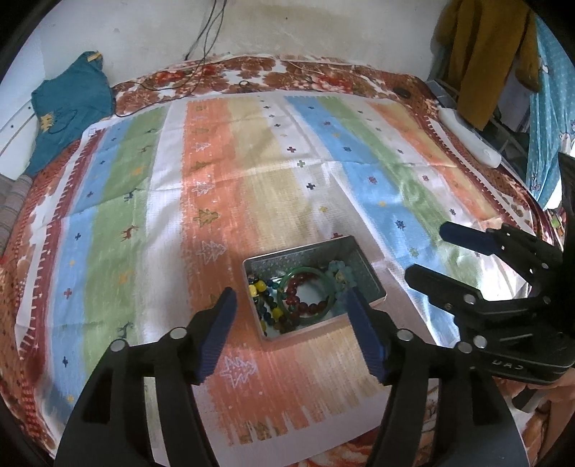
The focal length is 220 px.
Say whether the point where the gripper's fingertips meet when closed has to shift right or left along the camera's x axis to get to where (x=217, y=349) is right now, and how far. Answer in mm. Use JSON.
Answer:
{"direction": "left", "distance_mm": 33}

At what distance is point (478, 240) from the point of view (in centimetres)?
13.2

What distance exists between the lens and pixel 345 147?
490 millimetres

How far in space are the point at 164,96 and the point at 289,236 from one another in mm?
712

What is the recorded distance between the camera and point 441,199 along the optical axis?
44.4 centimetres

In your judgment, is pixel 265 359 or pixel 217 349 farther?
pixel 265 359

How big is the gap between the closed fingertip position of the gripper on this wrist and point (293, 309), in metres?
0.147

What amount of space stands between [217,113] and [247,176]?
0.286m

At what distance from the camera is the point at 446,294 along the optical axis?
98 mm

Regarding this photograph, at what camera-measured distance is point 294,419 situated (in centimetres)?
17.7

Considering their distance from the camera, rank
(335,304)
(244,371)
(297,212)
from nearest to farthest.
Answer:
(244,371)
(335,304)
(297,212)

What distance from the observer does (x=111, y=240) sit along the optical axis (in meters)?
0.276

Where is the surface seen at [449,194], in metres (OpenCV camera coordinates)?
(0.414, -0.110, 0.464)

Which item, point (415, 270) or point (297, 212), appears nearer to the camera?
point (415, 270)

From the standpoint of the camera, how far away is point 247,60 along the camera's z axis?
2.301ft

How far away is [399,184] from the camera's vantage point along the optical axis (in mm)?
443

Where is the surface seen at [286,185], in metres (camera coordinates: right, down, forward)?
(-0.009, -0.093, 0.390)

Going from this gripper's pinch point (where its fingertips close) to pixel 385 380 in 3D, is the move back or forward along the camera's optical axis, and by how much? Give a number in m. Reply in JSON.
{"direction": "back", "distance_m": 0.070}

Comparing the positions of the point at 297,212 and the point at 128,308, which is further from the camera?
the point at 297,212

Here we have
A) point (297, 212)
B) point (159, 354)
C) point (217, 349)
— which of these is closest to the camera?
point (159, 354)

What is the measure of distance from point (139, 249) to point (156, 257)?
36mm

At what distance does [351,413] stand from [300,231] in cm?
26.5

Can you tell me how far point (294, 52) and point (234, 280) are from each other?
3.391ft

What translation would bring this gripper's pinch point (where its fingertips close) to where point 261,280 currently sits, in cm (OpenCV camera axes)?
(-3.7, 2.0, 14.2)

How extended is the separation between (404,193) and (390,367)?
44.6cm

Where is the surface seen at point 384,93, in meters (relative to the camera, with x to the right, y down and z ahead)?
(0.424, -0.656, 0.787)

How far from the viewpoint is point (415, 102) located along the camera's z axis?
2.624 feet
